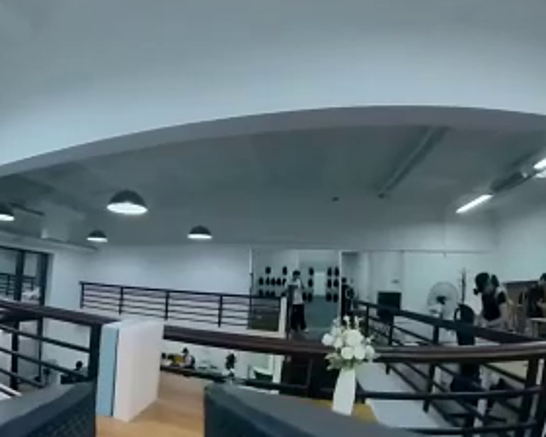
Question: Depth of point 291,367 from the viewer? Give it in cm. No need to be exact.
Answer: 423

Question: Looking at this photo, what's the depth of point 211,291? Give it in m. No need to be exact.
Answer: 6.29

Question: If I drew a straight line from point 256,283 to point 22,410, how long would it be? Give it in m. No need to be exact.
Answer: 6.53

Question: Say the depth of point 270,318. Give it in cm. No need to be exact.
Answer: 620

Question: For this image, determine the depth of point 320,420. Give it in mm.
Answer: 76

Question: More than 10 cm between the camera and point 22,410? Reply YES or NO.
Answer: NO

